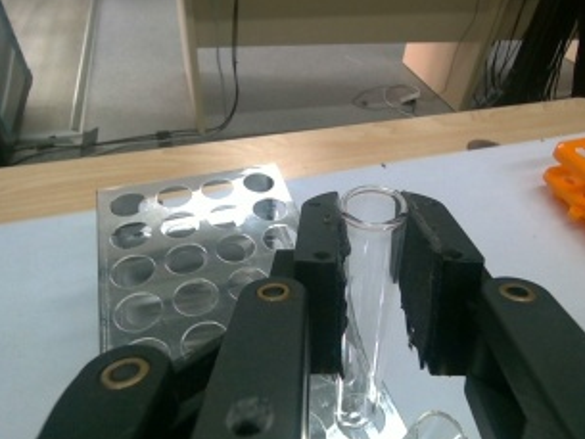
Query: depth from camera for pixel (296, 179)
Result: 14.4 inches.
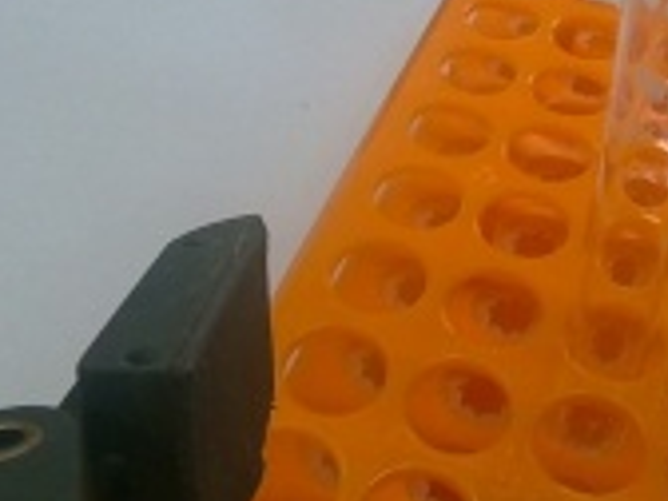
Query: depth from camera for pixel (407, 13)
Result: 12.1 inches.
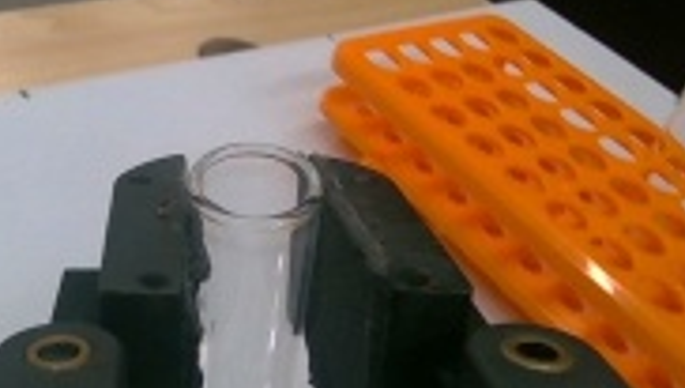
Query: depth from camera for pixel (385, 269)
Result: 3.4 inches.
